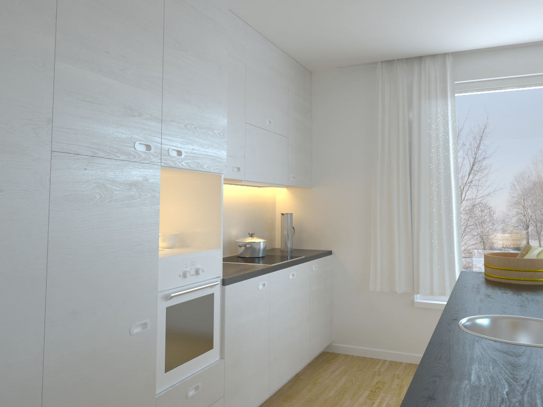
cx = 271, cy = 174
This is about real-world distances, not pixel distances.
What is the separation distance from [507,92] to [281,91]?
194 centimetres

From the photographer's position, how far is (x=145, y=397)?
2034 millimetres

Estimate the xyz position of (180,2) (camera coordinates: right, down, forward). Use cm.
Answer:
(-46, -86, 235)

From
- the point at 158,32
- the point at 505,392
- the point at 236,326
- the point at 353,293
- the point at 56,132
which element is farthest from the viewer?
the point at 353,293

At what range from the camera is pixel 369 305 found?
430 cm

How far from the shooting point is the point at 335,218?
4493 millimetres

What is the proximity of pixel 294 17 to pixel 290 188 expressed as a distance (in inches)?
73.7

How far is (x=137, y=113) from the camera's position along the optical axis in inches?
80.3

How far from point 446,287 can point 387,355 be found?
85 centimetres

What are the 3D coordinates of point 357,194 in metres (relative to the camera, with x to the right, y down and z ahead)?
(0.81, 0.20, 4.42)

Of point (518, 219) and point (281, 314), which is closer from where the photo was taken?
point (281, 314)

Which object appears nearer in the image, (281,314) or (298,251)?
(281,314)

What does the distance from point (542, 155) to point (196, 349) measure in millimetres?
3181

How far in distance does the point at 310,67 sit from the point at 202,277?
2.66 metres

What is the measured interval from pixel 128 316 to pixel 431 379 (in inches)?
50.9

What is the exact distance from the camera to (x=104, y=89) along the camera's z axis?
1.87 m

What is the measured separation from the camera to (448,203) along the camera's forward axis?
4.03 meters

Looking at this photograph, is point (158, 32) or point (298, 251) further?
point (298, 251)

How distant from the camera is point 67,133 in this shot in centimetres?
169

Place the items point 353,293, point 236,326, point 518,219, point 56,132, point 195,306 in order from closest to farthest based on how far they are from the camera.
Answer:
point 56,132 → point 195,306 → point 236,326 → point 518,219 → point 353,293

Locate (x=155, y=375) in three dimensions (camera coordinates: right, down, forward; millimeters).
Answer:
(-521, 902, 2100)

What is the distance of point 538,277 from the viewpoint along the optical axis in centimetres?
251

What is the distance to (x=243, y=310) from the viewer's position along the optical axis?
2857 mm
